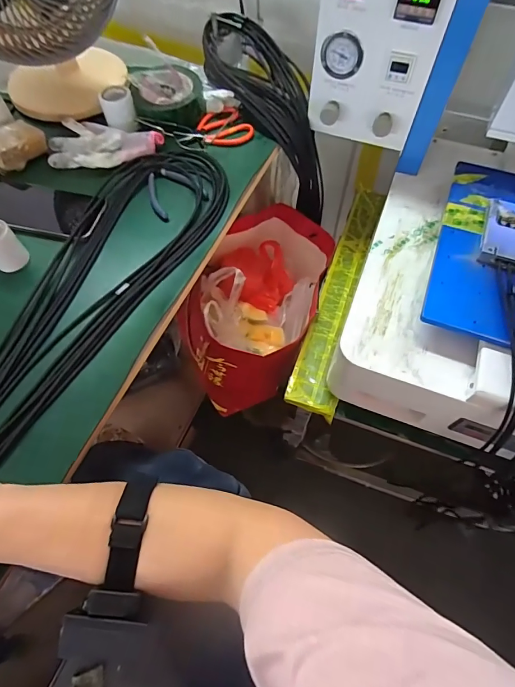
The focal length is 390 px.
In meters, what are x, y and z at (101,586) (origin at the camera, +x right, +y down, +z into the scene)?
(-0.115, 0.178, 0.287)

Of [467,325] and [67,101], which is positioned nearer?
[467,325]

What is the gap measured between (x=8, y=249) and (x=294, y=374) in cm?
42.4

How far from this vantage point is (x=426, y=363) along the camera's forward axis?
48.3cm

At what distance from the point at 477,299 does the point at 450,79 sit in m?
0.299

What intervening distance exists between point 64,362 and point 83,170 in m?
0.338

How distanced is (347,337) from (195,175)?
0.995 ft

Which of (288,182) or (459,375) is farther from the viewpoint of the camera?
(288,182)

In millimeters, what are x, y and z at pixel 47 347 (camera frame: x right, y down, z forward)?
(-236, 4, 438)

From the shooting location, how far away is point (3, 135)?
546mm

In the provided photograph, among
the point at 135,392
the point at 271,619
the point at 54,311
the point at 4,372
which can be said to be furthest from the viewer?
the point at 135,392

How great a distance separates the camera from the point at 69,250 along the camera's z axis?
0.485 m

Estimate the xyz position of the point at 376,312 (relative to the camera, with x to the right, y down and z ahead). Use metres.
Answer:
(0.157, -0.041, 0.516)

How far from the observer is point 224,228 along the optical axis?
0.521 metres

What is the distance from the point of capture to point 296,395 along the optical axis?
1.980ft

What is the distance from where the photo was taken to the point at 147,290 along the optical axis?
1.547 ft

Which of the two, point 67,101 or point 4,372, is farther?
point 67,101

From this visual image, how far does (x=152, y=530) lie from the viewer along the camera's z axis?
0.307m

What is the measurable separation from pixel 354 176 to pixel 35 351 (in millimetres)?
806

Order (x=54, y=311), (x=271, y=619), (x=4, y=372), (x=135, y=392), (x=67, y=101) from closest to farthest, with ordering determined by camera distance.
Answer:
(x=271, y=619) → (x=4, y=372) → (x=54, y=311) → (x=67, y=101) → (x=135, y=392)

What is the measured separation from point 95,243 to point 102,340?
14.2 centimetres

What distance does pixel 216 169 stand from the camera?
0.544 metres

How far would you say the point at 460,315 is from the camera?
47.0cm
